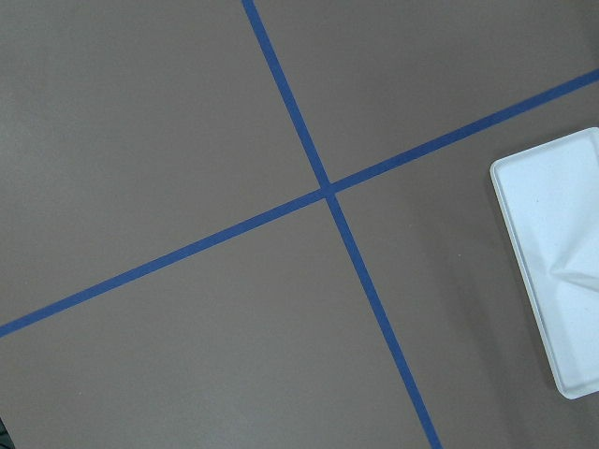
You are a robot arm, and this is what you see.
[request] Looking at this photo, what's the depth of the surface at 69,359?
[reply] 17.2 inches
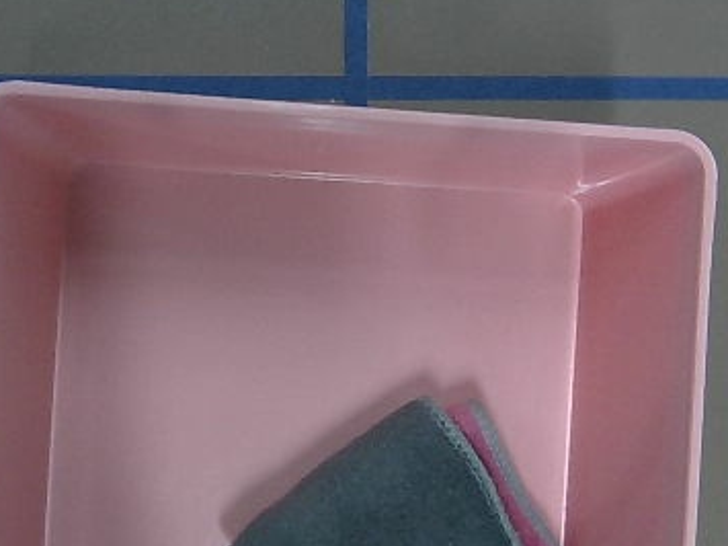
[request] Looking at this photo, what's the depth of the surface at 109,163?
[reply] 15.7 inches
